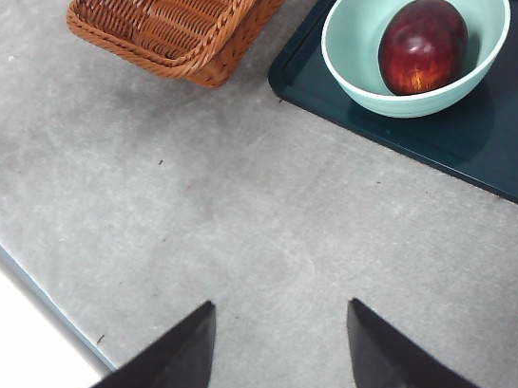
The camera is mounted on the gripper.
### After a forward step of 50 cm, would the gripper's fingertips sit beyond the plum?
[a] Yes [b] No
a

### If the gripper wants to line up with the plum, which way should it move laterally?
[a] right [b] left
a

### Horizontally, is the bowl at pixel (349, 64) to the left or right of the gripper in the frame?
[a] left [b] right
b

